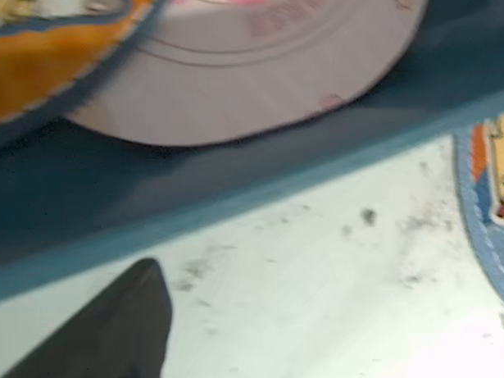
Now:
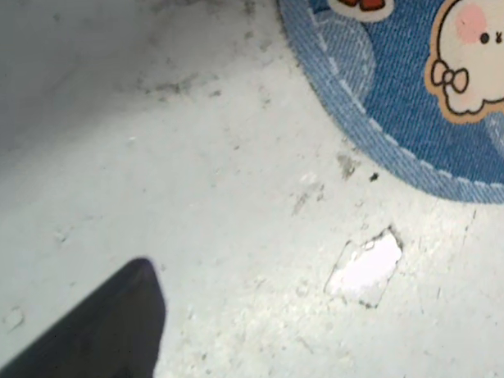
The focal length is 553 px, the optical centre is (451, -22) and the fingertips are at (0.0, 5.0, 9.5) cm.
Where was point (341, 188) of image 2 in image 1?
[502, 335]
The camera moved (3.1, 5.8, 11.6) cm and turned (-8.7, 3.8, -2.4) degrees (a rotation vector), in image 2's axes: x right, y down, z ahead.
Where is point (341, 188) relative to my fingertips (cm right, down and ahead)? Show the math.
Match in image 1: (502, 335)
Lens distortion: small
With the camera's turn undone = (502, 335) rotated by (8.7, -3.8, 2.4) degrees = (450, 226)
Disparity in x = 450 - 341 = 109 px
Pixels from centre = 450 - 451 = -1 px
Depth = (focal length * move right - pixels from centre * move ahead) / disparity = (553 * 3.1 - (-1) * 11.6) / 109 = (1714.3 - (-11.6)) / 109 = 1725.9 / 109 = 15.8 cm
Right of the camera: about -3.1 cm
Down from the camera: about 5.6 cm
From the fingertips = (right, down, depth) - fingertips = (-3.1, 5.6, 15.8) - (0.0, 5.0, 9.5) = (-3.1, 0.6, 6.3) cm
Would the fingertips close on that exact spot? no
